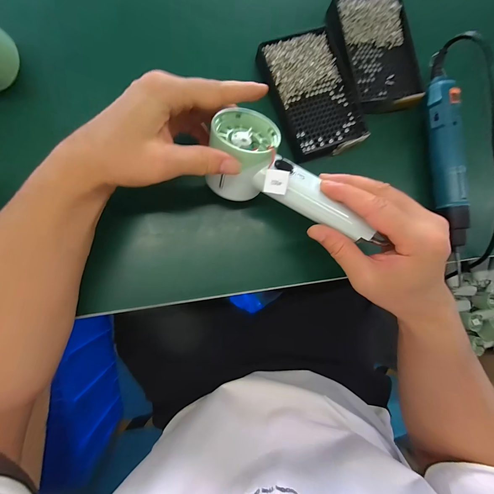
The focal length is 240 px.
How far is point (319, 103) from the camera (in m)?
0.28
